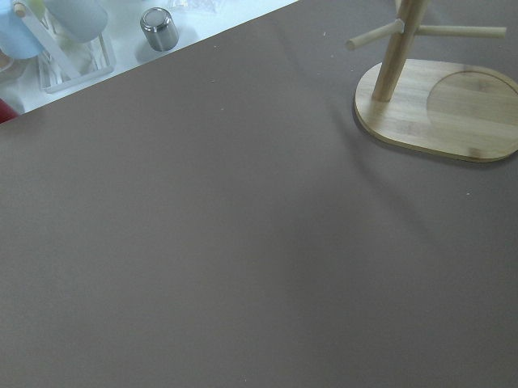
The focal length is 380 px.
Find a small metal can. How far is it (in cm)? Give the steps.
Pixel: (157, 23)
Opposite edges: (145, 35), (173, 23)
Apparent size = √((173 − 145)² + (35 − 23)²) = 30 px
Real size ≈ 5.7 cm
Depth = focal length × real size ÷ apparent size = 380 × 5.7 ÷ 30 = 72.2 cm
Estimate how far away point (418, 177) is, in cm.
45.8
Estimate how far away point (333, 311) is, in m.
0.412
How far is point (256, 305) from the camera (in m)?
0.421
